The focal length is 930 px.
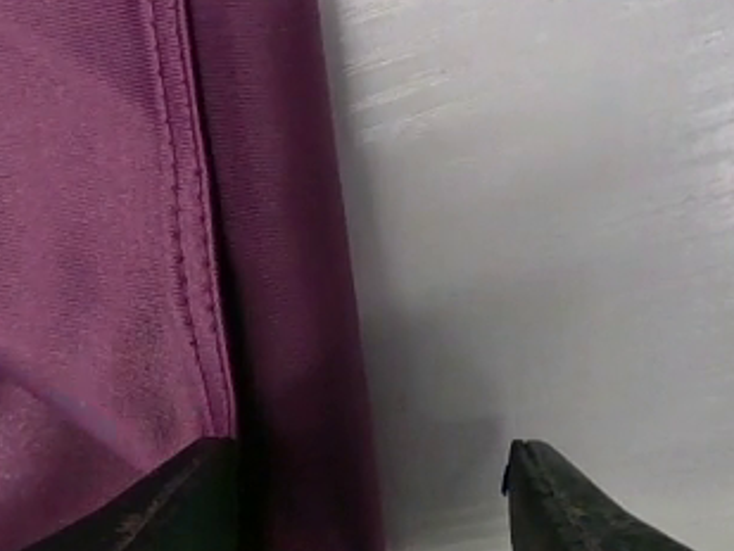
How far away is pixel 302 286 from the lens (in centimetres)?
14.5

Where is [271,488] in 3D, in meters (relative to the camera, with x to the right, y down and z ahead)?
(-0.016, 0.036, 0.154)

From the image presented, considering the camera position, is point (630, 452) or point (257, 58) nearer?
point (257, 58)

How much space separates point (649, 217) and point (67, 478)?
0.113 metres

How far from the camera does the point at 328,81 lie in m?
0.146

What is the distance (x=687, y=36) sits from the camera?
0.445 ft

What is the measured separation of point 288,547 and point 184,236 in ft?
0.181

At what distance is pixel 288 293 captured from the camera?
14.5 centimetres

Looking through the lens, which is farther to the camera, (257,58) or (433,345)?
(433,345)

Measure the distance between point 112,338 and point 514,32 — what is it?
81 mm

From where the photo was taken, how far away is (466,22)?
0.140 metres

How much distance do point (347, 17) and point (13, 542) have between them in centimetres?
11.6

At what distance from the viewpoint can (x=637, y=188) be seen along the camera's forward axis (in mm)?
143

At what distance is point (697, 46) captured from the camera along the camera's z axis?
136 mm

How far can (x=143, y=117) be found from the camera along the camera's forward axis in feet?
0.477

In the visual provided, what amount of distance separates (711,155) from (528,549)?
0.065 metres

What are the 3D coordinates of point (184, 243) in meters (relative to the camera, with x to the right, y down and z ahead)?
(-0.028, -0.005, 0.147)

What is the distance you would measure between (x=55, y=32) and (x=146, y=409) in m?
0.061

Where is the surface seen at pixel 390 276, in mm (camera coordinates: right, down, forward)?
(4, 0, 154)

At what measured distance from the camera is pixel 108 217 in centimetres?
15.2
